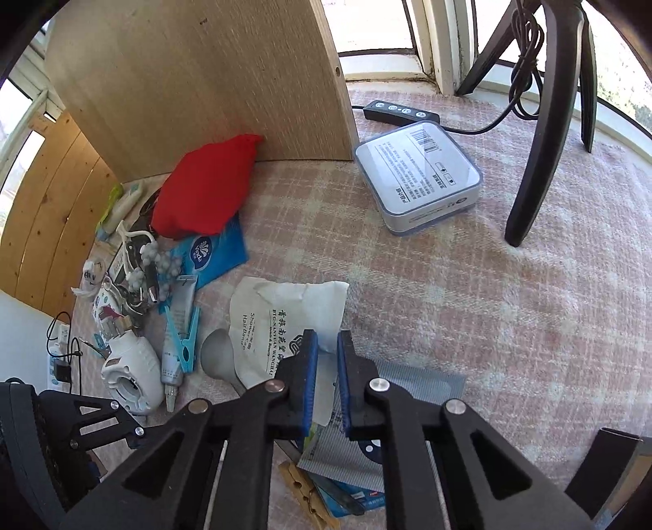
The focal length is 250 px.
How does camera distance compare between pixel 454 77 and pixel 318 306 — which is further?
pixel 454 77

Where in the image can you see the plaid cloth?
(469, 294)

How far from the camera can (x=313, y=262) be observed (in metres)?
0.17

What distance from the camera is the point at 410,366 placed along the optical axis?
12.6 cm

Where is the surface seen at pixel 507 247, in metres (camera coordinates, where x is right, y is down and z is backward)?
(0.112, -0.015, -0.125)

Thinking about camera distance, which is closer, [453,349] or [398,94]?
[453,349]

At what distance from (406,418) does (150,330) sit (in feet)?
0.83

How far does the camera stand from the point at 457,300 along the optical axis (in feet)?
0.42

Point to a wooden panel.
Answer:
(196,82)

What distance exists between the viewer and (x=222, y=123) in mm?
189

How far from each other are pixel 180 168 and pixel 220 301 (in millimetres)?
152

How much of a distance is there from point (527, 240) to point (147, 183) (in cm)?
49.5

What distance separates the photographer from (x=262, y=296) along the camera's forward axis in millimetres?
144

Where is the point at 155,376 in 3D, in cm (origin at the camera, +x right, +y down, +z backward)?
(-14.2, 8.6, -15.9)

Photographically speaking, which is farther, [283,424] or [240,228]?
[240,228]

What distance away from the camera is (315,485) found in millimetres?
111

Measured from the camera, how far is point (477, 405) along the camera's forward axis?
0.10 metres

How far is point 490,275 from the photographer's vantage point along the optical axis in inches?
4.96

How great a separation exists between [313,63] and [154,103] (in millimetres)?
198
